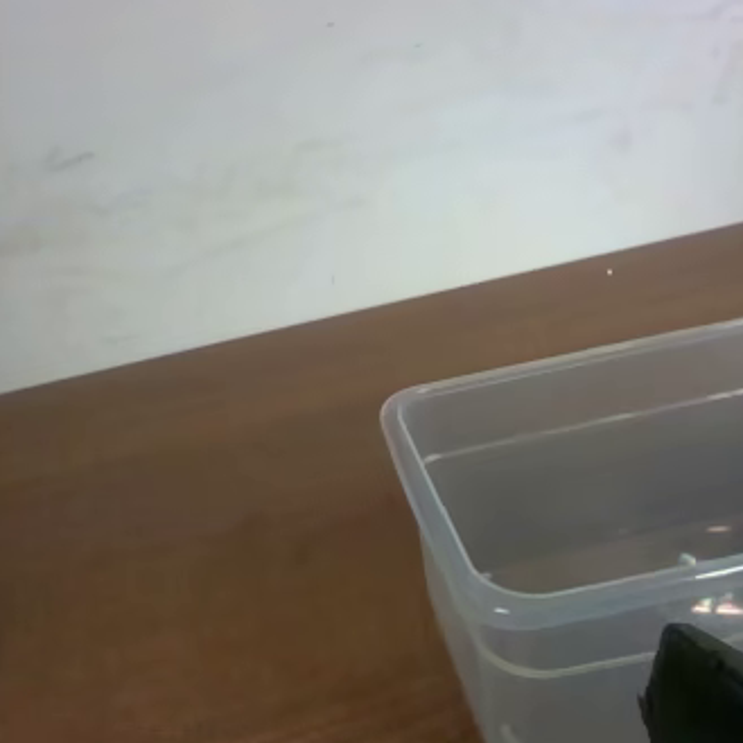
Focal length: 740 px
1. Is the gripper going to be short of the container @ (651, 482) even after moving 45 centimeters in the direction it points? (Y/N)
N
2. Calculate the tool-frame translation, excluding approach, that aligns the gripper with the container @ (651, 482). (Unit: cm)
Move 16.0 centimeters right and 10.5 centimeters down.
